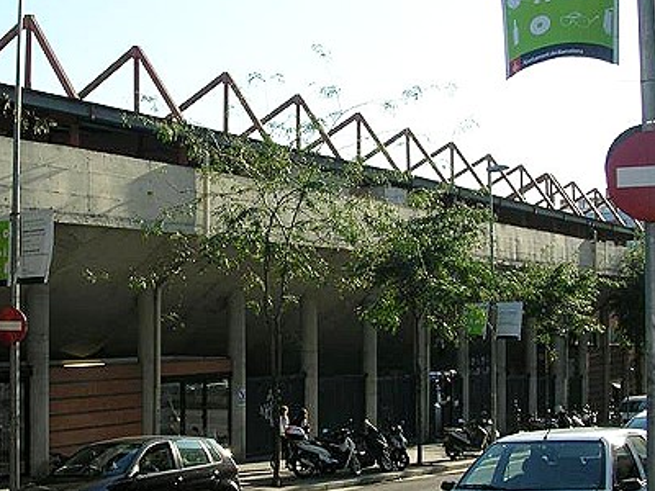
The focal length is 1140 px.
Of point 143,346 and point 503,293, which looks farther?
point 503,293

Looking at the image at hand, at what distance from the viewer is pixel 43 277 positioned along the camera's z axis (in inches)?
720

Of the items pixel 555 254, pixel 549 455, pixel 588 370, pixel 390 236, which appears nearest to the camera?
pixel 549 455

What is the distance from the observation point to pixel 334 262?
30.9 metres

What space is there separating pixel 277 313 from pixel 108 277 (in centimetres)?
392

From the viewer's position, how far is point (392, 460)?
27417 mm

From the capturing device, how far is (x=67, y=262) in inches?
933

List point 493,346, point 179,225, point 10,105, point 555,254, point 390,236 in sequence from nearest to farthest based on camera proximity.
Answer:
point 10,105 < point 179,225 < point 390,236 < point 493,346 < point 555,254

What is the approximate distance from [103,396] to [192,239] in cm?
421

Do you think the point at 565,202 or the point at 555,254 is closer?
the point at 555,254

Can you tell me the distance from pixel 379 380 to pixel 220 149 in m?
15.1

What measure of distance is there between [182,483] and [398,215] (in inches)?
642

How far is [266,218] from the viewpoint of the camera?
76.3ft

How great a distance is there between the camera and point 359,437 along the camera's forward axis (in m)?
27.5

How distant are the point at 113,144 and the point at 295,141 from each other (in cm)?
666

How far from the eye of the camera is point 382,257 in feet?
94.0

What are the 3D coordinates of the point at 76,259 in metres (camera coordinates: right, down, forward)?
(-5.28, 0.29, 23.77)

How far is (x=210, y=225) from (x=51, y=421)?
5.47 metres

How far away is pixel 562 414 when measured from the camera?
37602mm

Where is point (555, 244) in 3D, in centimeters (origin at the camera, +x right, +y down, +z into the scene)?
(898, -2, 4559)

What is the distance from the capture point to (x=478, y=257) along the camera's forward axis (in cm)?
3752

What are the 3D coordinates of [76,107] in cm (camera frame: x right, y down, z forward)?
(-556, -306, 2515)

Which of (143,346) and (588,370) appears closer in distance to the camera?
(143,346)
